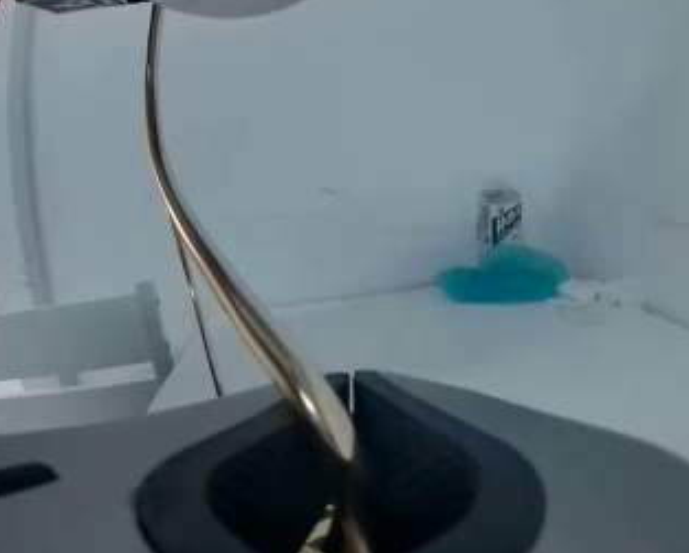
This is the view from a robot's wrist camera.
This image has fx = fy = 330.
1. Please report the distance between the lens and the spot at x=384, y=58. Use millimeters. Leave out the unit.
457
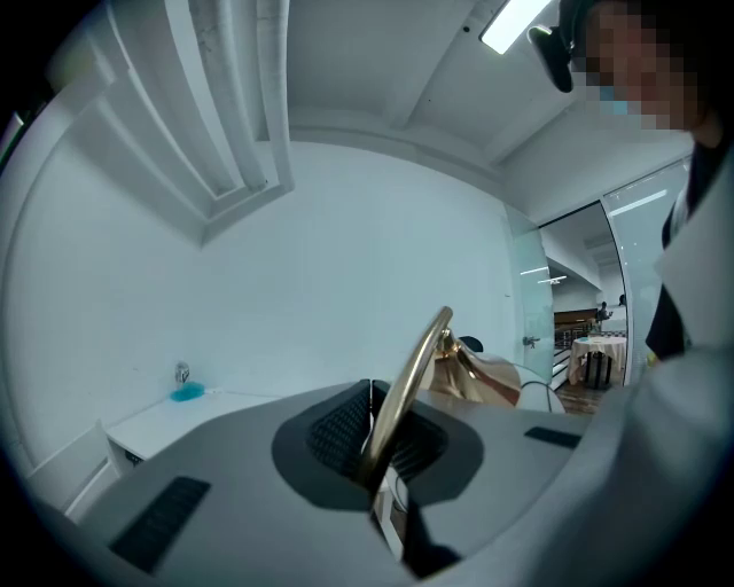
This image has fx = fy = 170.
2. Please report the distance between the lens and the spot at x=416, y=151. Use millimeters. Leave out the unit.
1538
